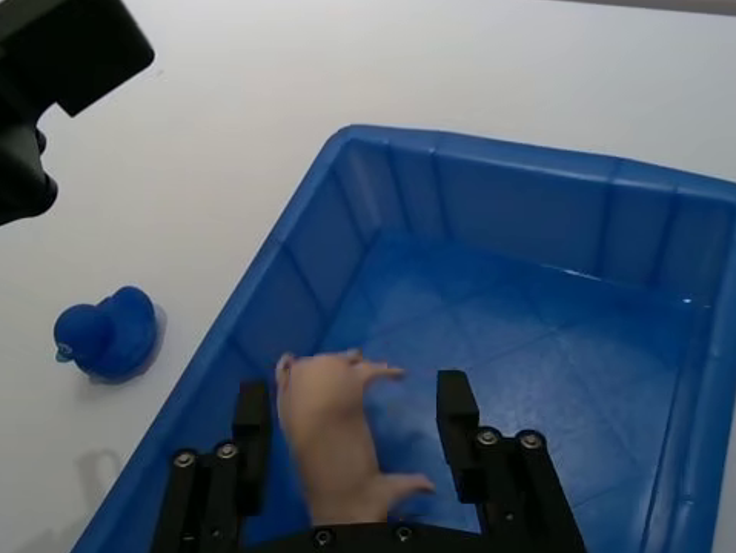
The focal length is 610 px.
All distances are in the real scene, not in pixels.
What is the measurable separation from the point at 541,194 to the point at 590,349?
0.074 metres

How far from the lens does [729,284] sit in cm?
20.7

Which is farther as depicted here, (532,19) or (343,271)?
(532,19)

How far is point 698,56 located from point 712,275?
0.187 meters

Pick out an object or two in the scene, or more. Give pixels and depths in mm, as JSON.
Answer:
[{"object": "small blue toy duck", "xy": [108, 335], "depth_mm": 305}, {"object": "doll", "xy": [331, 441], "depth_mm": 227}, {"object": "box", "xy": [537, 162], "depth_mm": 253}]

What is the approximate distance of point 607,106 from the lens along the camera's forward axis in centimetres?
35.7

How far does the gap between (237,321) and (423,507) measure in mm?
109

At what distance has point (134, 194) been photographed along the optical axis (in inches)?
16.00

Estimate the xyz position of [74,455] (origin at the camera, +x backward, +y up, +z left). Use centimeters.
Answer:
(-30.9, -9.3, 15.3)

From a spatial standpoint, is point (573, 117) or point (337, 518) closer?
point (337, 518)

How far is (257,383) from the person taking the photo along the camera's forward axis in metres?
0.167

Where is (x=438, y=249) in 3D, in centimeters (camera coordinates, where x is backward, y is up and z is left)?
(-32.2, 1.4, -3.7)

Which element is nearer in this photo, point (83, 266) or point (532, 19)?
point (83, 266)

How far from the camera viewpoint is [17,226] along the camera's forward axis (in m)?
0.413

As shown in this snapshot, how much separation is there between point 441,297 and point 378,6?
27.1 cm

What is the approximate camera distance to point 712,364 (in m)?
0.195

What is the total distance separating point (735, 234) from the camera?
0.218 metres

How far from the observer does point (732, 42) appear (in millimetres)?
363
